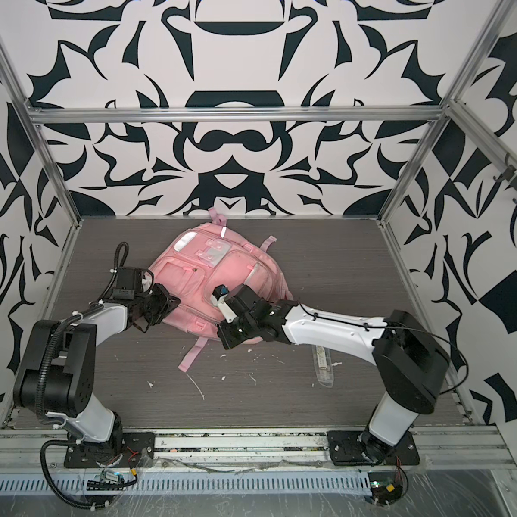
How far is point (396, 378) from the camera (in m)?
0.472
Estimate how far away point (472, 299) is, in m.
0.866
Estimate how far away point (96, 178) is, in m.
1.150
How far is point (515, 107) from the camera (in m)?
0.747
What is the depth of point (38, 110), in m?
0.935
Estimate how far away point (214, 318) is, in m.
0.889
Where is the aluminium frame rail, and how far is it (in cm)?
(2, 451), 76.6 cm
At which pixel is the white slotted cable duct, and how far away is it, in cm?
(73, 485), 71.3 cm
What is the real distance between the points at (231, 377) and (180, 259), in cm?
37.6
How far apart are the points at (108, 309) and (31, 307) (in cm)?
52.7
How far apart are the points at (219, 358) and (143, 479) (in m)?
0.324
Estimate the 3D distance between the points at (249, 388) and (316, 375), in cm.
18.0
